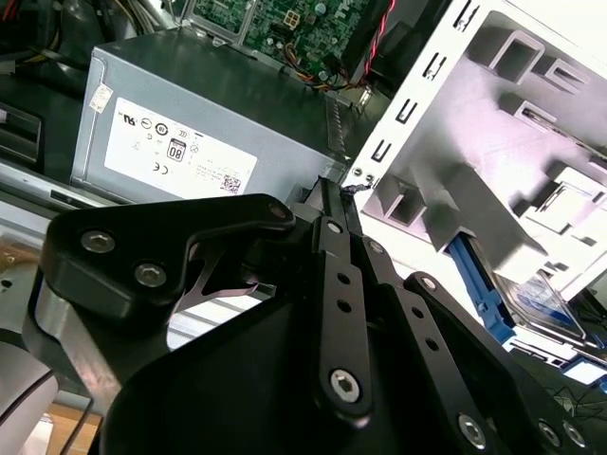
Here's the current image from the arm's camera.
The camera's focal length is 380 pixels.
Q1. Quick one: depth of the surface at (478, 350) in centimeters? Digits only.
A1. 9.5

Q2. Quick one: depth of the surface at (583, 255) in centimeters? Digits only.
A2. 41.9

Q3. Quick one: depth of the surface at (437, 308) in centimeters? Digits only.
A3. 10.7

